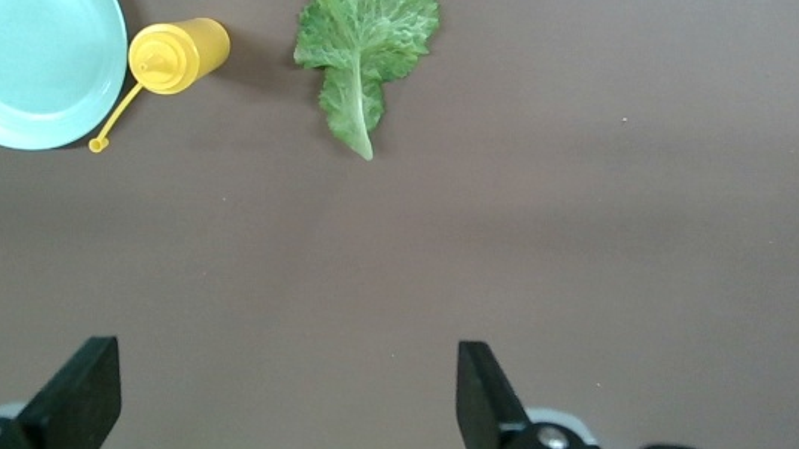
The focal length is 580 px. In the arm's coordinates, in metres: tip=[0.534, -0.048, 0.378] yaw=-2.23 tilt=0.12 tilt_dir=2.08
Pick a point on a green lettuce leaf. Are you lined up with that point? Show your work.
Green lettuce leaf: pixel (368, 23)
Where the gripper would land: (334, 120)
Error right in the image ≈ 0.031 m
Error up in the image ≈ 0.086 m
Image right, in the arm's axes = (cos(yaw), sin(yaw)) = (cos(-2.23), sin(-2.23)) = (-0.612, -0.790)
Image up, in the arm's axes = (-sin(yaw), cos(yaw)) = (0.790, -0.612)
Move = error right × image right + error up × image up = 0.031 × (-0.612, -0.790) + 0.086 × (0.790, -0.612) = (0.049, -0.077) m
Target = tip + move = (0.534, -0.048) + (0.049, -0.077) = (0.583, -0.125) m
Length of the move = √(0.049² + (-0.077)²) = 0.091 m
Lined up (within 0.02 m)? 0.091 ≥ 0.02, so no
